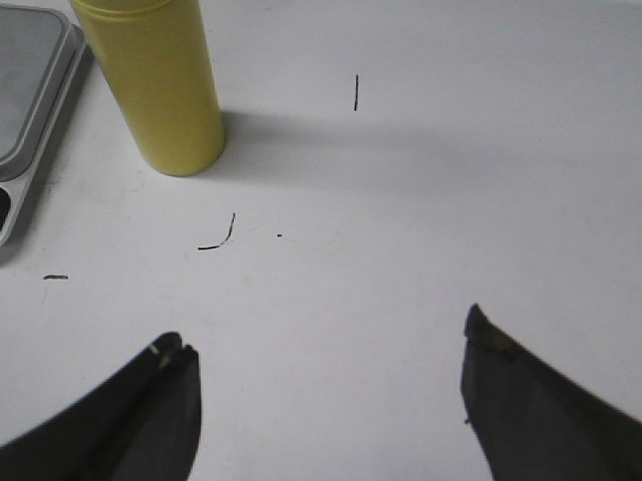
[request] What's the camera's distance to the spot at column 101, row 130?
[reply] Roughly 37.8 centimeters
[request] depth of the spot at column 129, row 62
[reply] Roughly 26.3 centimeters
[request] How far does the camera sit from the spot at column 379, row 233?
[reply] Roughly 35.2 centimeters
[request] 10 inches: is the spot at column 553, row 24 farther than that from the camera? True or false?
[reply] True
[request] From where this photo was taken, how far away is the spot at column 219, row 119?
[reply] Roughly 35.0 centimeters
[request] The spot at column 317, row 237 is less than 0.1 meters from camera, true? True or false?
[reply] False
